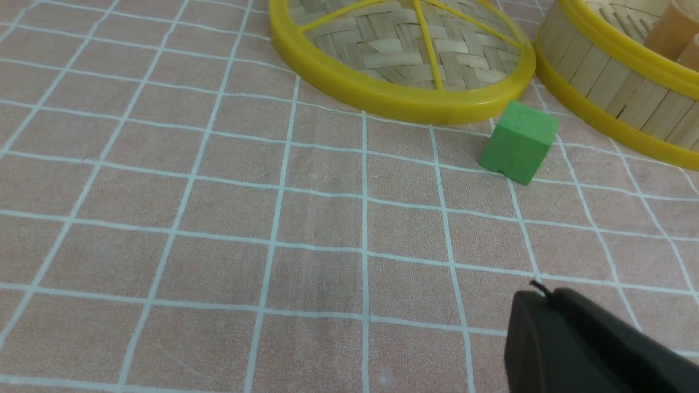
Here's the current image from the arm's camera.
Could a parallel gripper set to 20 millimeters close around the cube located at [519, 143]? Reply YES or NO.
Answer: NO
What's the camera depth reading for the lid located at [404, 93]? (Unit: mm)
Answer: 340 millimeters
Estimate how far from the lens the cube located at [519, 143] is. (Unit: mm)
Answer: 306 millimeters
